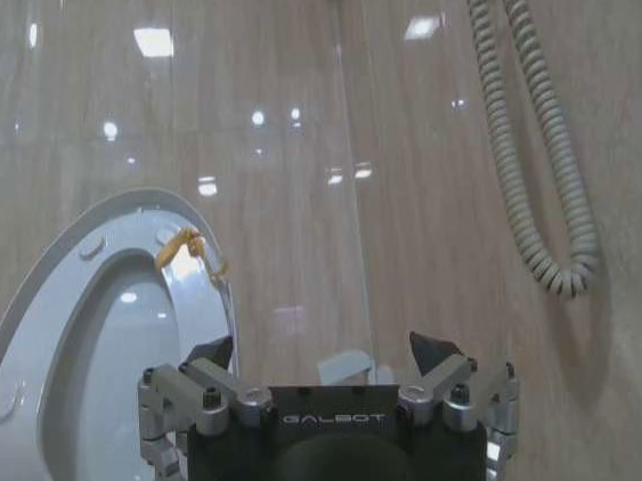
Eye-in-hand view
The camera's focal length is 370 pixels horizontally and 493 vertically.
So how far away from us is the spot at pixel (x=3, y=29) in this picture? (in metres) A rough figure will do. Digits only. 0.98
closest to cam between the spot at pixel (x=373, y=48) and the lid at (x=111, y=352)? lid at (x=111, y=352)
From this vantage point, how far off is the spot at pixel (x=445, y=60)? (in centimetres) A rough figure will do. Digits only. 48
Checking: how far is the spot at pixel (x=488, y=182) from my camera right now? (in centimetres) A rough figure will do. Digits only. 40
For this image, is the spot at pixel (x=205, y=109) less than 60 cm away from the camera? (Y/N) N
